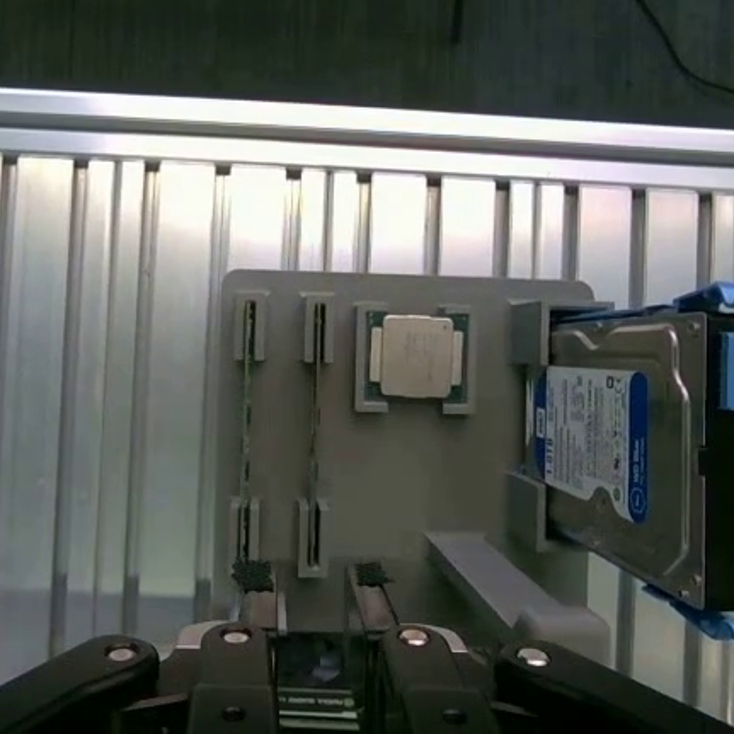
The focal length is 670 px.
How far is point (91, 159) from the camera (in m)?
0.376
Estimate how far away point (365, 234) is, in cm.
38.2
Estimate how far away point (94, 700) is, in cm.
9.0
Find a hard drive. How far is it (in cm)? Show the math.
Location: (651, 469)
Endpoints: (645, 580), (648, 315)
Size in pixels = √((648 - 645)² + (580 - 315)²) = 265 px
Actual size ≈ 10.1 cm
Distance = focal length × actual size / size in pixels = 670 × 10.1 / 265 = 25.5 cm
